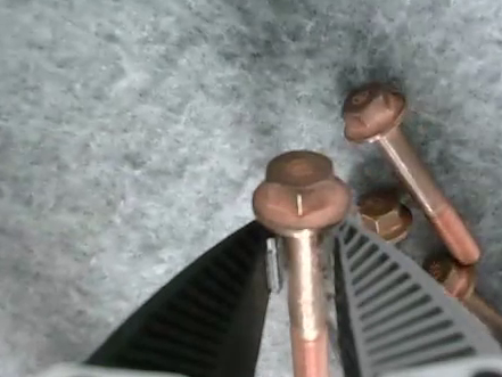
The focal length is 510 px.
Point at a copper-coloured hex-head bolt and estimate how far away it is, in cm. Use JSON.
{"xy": [387, 216], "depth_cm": 16.4}
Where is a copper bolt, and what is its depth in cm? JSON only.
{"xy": [373, 108], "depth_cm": 14.8}
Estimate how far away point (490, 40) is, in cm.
14.9
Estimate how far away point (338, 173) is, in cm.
17.2
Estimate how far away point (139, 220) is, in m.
0.186
